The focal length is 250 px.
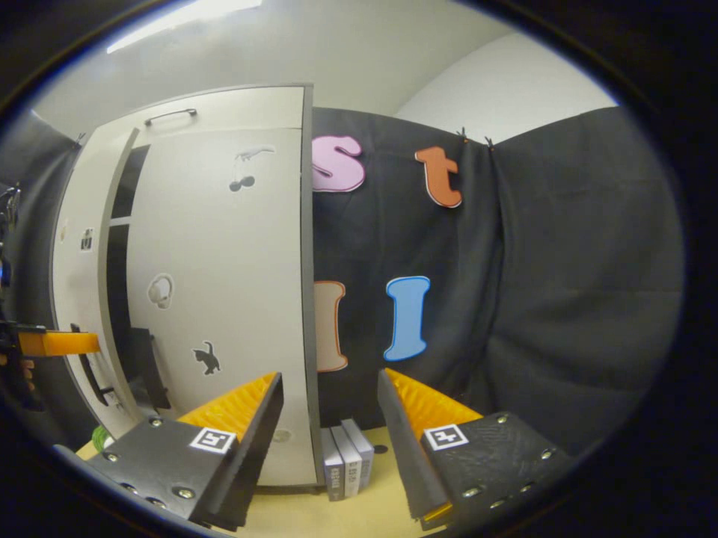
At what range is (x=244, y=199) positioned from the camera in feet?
0.932

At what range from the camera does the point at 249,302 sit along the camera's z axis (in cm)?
28.2

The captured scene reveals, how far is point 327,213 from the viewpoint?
62.3cm

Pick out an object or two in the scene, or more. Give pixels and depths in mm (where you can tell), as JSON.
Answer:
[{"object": "shoe cabinet", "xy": [238, 112], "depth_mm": 294}, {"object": "pale worktop", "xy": [327, 516]}]

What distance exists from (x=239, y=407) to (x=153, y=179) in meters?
0.378

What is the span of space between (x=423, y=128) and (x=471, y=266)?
0.614 metres

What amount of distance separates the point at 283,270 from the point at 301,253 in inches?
1.35

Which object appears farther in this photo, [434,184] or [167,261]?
[434,184]

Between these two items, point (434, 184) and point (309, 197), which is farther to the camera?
point (434, 184)

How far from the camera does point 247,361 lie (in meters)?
0.277

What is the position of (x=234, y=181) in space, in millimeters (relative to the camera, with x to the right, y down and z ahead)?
(-169, -141, 280)

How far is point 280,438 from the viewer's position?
280 mm

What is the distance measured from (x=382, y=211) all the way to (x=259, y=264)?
0.470 meters

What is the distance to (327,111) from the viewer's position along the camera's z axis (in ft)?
2.205

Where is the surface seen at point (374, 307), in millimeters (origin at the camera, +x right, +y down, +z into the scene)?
(45, 125, 678)

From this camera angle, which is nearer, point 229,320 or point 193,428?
point 193,428

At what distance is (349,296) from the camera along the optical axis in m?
0.652

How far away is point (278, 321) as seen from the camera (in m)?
0.293
